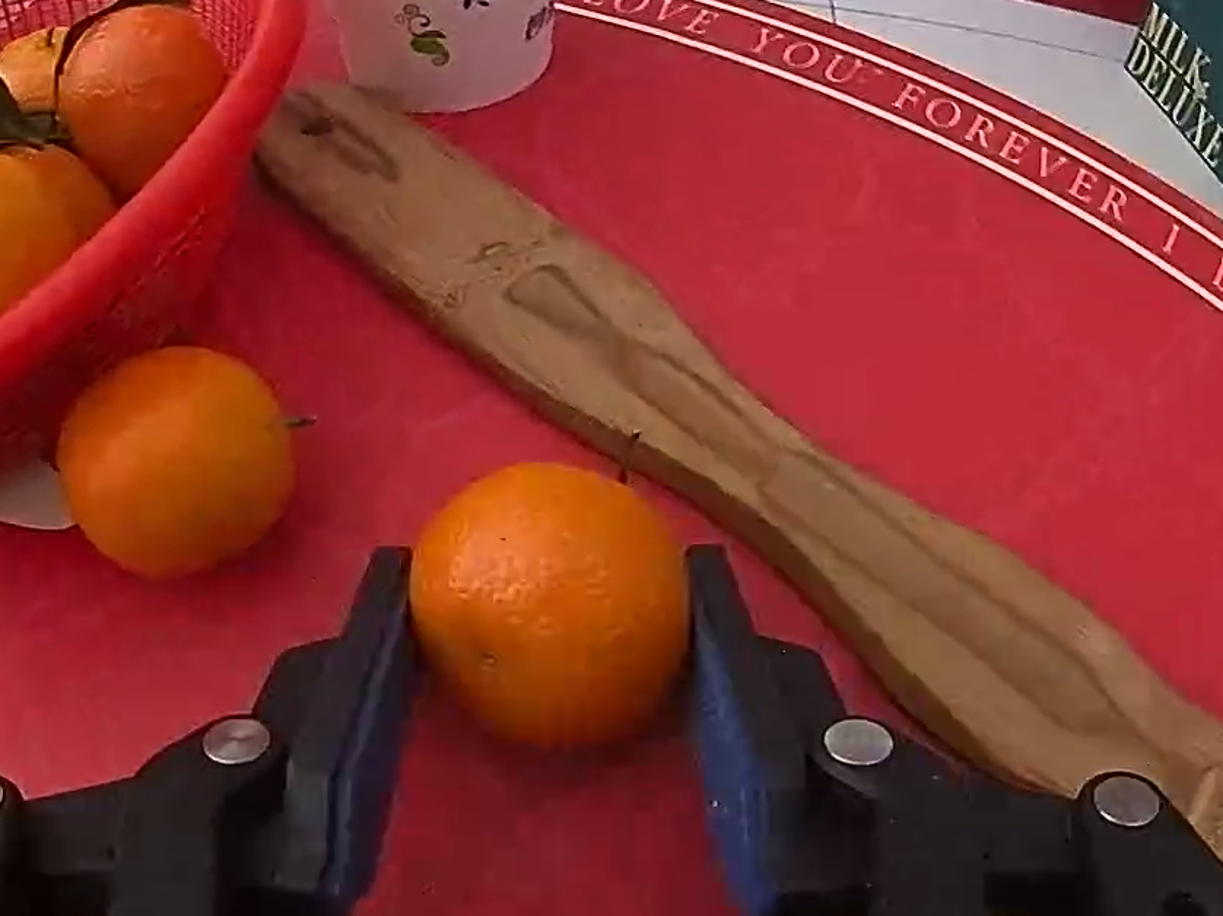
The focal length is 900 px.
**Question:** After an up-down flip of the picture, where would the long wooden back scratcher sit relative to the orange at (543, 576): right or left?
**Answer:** right

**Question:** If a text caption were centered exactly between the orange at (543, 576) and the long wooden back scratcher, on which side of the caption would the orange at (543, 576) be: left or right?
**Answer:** left

